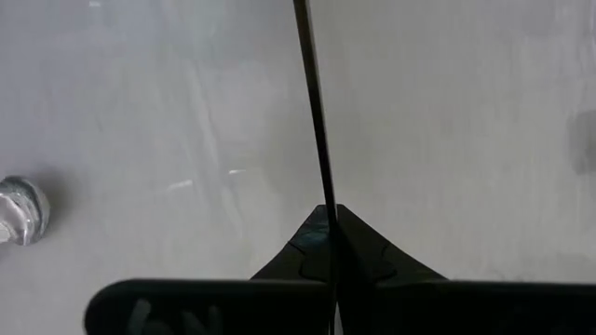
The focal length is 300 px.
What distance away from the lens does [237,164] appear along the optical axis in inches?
7.43

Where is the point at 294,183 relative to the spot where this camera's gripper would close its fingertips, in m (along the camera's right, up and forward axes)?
(-0.014, 0.011, 0.082)

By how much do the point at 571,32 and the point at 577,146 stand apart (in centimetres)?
7.2

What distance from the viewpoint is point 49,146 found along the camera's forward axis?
0.599 ft

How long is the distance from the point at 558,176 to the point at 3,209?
352 mm

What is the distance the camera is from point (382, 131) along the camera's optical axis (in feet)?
0.62

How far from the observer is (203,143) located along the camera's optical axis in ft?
0.61

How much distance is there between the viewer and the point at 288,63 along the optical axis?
0.594 feet

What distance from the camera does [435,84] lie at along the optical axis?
187 millimetres

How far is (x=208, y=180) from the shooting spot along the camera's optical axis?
7.46 inches

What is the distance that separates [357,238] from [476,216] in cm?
16.1

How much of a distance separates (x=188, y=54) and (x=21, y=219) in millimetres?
143

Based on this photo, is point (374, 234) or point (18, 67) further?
point (18, 67)

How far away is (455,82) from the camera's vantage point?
0.19 m

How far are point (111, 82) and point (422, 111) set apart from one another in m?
0.19

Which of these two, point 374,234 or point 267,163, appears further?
point 267,163

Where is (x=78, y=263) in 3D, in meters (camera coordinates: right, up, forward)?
(-0.144, -0.061, 0.194)

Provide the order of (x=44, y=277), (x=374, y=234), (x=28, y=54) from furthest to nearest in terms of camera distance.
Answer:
(x=44, y=277) → (x=28, y=54) → (x=374, y=234)

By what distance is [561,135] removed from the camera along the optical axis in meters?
0.20

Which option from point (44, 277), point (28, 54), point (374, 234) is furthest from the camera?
point (44, 277)

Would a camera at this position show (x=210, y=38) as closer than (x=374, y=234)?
No

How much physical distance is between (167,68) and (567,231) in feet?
0.93

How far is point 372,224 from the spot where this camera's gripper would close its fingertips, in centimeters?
9.7

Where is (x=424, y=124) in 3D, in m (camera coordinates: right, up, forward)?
(0.078, 0.029, 0.190)

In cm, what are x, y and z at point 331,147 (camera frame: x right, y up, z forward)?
(2.0, 1.4, 18.9)

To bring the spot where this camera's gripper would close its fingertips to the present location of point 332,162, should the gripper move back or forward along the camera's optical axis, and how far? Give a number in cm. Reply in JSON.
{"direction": "forward", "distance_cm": 8.1}

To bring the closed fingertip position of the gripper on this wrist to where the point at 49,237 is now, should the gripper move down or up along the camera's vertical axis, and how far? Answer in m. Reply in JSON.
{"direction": "down", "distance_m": 0.024}
